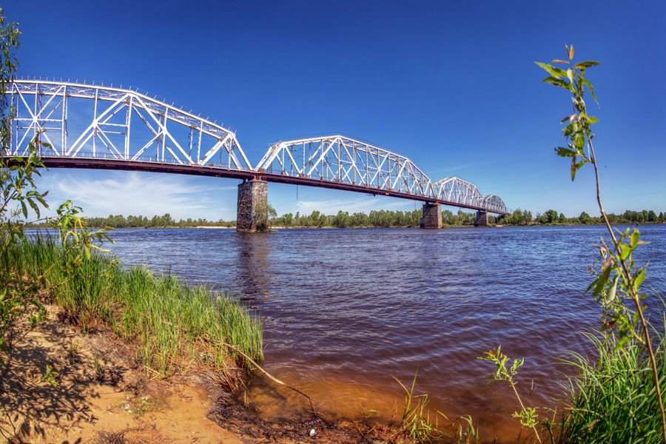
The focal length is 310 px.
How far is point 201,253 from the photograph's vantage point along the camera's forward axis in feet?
71.2

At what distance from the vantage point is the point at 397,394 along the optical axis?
165 inches

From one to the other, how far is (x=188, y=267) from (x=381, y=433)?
45.1 feet

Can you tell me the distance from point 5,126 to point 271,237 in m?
42.6

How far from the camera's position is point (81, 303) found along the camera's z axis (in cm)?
430

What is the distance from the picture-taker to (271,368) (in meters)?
4.79

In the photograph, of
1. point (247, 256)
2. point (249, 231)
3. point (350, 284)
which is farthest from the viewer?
point (249, 231)

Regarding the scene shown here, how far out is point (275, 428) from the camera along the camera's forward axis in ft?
10.7

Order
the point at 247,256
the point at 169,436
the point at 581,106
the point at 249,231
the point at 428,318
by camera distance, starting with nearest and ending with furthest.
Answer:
the point at 581,106 → the point at 169,436 → the point at 428,318 → the point at 247,256 → the point at 249,231

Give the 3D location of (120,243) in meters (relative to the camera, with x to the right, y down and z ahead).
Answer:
(-22.60, 2.33, 32.88)

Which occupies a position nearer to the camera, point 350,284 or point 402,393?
point 402,393

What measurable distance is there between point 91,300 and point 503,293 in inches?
416

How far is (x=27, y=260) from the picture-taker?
530 centimetres

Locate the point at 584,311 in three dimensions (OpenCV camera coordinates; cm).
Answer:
(661, 234, 809)

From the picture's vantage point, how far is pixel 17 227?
235 centimetres

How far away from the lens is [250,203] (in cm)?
5453

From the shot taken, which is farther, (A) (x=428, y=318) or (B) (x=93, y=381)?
(A) (x=428, y=318)

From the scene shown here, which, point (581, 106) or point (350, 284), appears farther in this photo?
point (350, 284)

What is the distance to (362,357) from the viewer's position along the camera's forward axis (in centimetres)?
528

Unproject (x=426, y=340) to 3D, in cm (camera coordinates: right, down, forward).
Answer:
(182, 230, 601)

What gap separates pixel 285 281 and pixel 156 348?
7674 millimetres

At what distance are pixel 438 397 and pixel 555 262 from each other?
701 inches

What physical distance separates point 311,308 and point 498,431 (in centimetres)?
522
